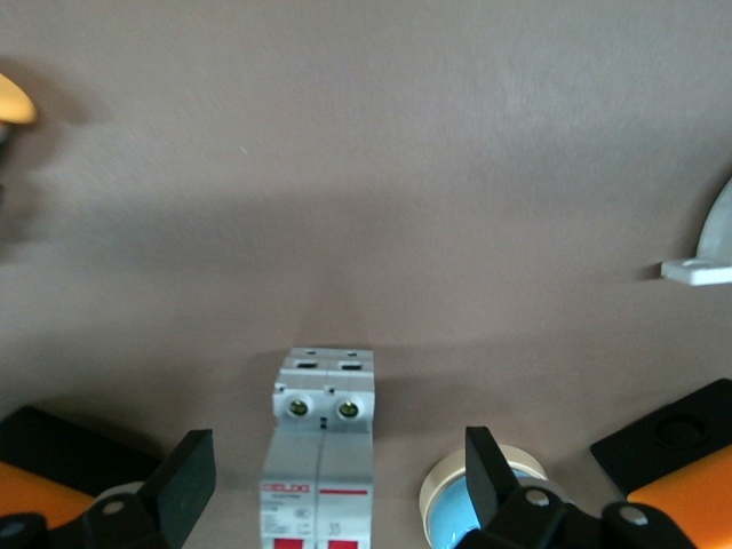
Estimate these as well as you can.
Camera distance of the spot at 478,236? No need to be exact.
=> 18 cm.
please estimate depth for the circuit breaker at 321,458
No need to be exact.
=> 15 cm.
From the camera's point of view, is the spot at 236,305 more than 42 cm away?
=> No.
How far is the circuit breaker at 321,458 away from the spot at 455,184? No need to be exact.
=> 11 cm.
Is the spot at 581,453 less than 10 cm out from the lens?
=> No.
